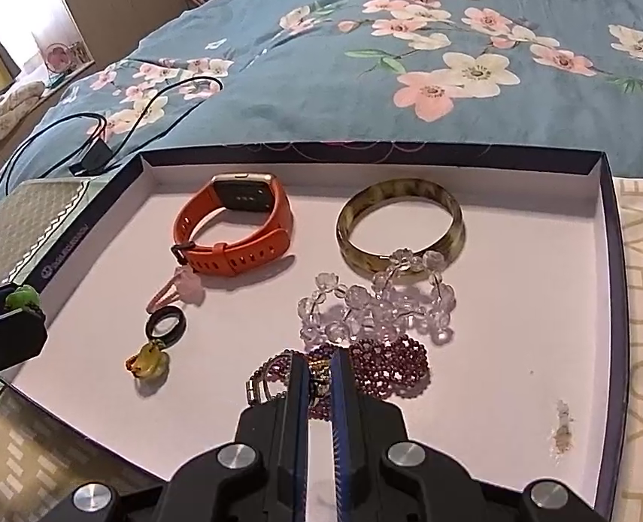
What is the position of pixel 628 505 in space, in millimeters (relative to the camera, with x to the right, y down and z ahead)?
(102, 82, 113)

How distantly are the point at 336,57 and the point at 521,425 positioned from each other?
48.0 cm

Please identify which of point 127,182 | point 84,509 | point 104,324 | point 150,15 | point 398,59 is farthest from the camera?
point 150,15

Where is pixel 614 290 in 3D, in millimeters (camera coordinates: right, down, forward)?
(109, 11, 147)

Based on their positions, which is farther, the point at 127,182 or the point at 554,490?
the point at 127,182

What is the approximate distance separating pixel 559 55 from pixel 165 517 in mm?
611

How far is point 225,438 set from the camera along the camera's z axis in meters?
0.174

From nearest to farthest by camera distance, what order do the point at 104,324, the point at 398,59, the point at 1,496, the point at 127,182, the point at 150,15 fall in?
the point at 1,496 → the point at 104,324 → the point at 127,182 → the point at 398,59 → the point at 150,15

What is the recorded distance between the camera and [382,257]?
206 mm

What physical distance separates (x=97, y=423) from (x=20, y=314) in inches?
3.28

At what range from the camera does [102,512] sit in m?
0.062

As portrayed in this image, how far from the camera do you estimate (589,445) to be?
0.431 ft

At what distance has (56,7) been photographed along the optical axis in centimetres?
189.3

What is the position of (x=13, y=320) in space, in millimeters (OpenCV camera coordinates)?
(-106, 21, 133)

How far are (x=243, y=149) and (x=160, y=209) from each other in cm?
7.8

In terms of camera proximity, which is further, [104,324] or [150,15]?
[150,15]

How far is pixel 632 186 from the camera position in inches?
7.77

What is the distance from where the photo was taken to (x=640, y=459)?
4.78 inches

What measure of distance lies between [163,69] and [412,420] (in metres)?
0.987

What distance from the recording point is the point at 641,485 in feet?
0.378

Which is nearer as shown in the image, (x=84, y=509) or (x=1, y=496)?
(x=84, y=509)

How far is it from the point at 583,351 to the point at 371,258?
0.101 m

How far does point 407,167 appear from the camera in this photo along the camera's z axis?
0.236 metres
